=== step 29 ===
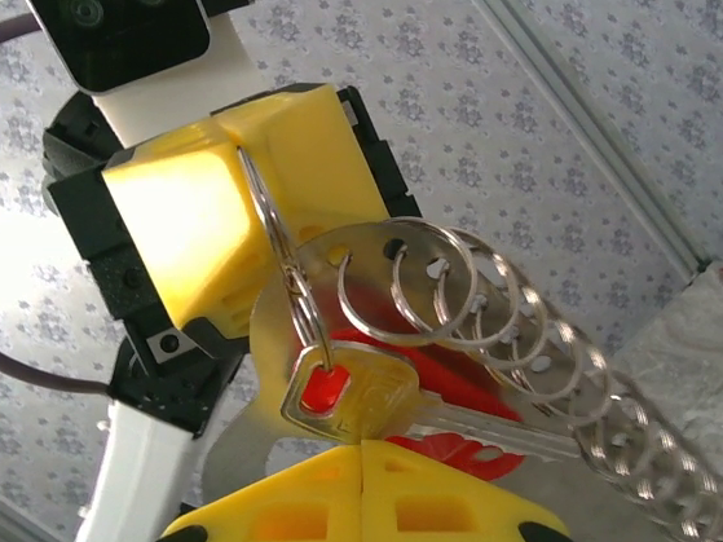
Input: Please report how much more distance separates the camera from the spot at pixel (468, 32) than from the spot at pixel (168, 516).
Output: 39.0 cm more distance.
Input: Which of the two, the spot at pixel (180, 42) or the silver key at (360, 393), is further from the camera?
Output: My answer is the spot at pixel (180, 42).
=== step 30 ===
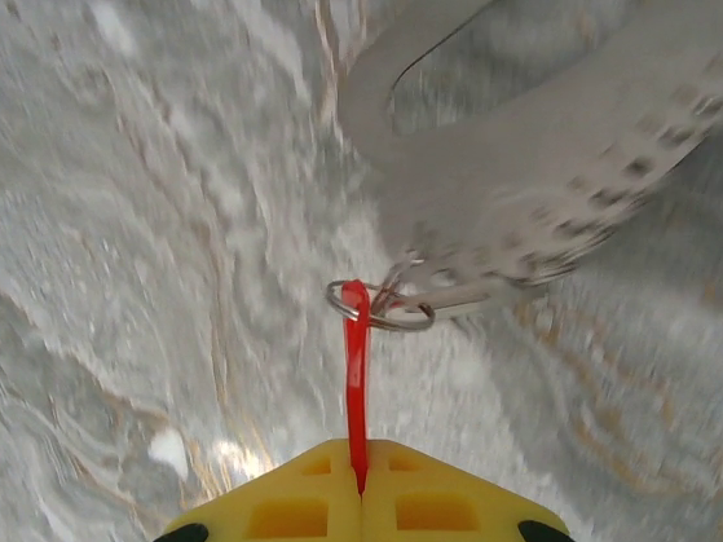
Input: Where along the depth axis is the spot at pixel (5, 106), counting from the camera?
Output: Close to 23.4 cm.
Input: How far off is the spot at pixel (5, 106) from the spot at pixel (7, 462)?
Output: Around 17.1 cm, point to point.
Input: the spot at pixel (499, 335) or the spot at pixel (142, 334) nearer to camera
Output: It's the spot at pixel (499, 335).
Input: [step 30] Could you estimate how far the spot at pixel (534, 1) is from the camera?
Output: It's roughly 15.2 cm from the lens.
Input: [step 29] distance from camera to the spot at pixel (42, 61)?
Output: The depth is 63.7 cm.
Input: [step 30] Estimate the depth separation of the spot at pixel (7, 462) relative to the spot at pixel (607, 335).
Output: 9.3 cm behind.
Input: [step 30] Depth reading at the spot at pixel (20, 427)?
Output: Somewhere near 23.5 cm.
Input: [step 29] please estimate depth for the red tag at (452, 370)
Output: 9.0 cm from the camera.
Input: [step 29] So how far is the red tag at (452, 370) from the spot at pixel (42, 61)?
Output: 74.9 cm
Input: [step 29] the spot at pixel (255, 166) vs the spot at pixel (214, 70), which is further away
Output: The spot at pixel (214, 70) sits farther back.
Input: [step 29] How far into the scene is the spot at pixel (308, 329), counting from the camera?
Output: 8.5 cm.
